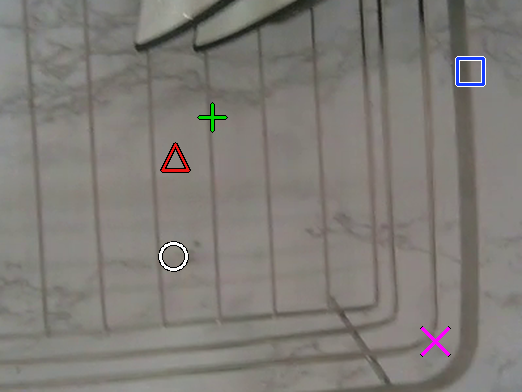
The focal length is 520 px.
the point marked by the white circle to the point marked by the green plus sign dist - 0.084m
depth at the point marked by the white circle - 0.301m
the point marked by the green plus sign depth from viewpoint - 0.306m
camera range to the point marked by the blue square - 0.317m
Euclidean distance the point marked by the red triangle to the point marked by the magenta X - 0.193m
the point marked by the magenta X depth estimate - 0.310m
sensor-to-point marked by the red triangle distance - 0.303m
